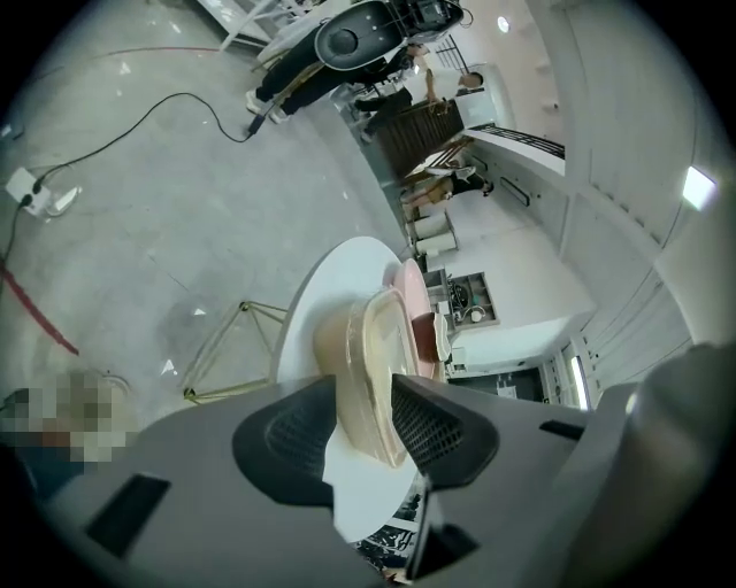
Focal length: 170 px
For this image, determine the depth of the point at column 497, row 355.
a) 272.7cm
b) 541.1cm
a

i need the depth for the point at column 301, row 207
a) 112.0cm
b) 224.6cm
a

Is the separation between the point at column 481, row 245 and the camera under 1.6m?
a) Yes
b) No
b

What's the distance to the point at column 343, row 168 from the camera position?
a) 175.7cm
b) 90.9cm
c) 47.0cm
a

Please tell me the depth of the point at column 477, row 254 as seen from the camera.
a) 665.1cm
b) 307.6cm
b

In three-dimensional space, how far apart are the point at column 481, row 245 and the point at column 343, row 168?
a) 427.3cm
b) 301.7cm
b

